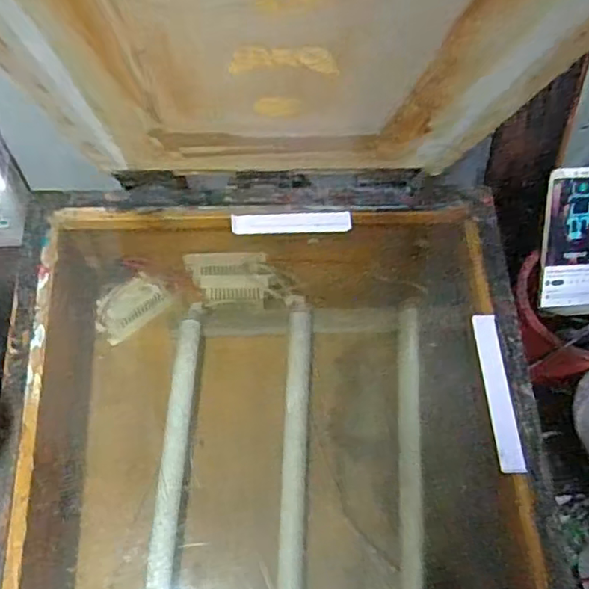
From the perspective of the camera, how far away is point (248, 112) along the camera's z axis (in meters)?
0.458

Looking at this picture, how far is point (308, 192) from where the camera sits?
668 millimetres

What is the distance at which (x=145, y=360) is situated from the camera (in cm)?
69.3

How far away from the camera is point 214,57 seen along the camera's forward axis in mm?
373

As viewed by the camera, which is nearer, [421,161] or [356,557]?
[356,557]

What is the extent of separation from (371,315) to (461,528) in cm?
29.3

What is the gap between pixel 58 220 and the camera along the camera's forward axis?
24.23 inches

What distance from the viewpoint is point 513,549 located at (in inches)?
18.73

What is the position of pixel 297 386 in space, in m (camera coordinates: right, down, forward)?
(0.003, 0.109, 0.622)

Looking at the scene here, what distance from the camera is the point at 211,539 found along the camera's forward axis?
56.4 centimetres

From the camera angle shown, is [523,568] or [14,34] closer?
[14,34]

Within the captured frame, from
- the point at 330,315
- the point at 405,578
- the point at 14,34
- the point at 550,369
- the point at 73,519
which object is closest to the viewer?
the point at 14,34

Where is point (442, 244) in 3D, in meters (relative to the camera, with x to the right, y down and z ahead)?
(0.166, -0.046, 0.662)

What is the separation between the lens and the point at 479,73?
41.0 centimetres

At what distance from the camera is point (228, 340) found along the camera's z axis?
701 millimetres

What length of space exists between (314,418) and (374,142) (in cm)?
30.2

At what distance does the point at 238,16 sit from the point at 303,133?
0.183 m

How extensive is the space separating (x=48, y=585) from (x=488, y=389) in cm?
48.5

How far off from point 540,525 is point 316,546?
8.79 inches

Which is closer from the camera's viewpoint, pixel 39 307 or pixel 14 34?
pixel 14 34

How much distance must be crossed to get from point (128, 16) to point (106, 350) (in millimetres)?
439

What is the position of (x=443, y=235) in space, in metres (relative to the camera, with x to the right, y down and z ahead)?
(0.166, -0.054, 0.662)

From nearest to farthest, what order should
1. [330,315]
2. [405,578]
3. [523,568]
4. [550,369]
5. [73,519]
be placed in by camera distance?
[523,568]
[405,578]
[73,519]
[550,369]
[330,315]
